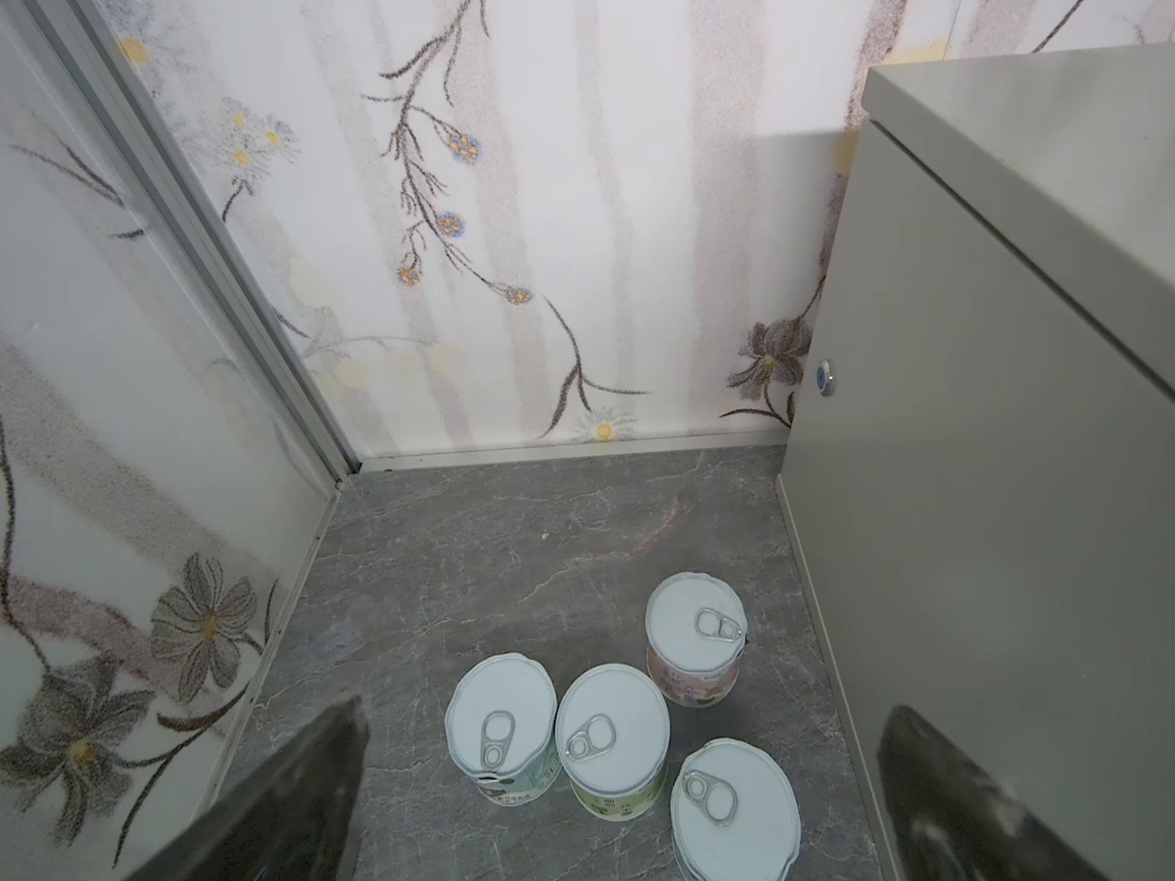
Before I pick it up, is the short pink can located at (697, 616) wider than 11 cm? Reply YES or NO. NO
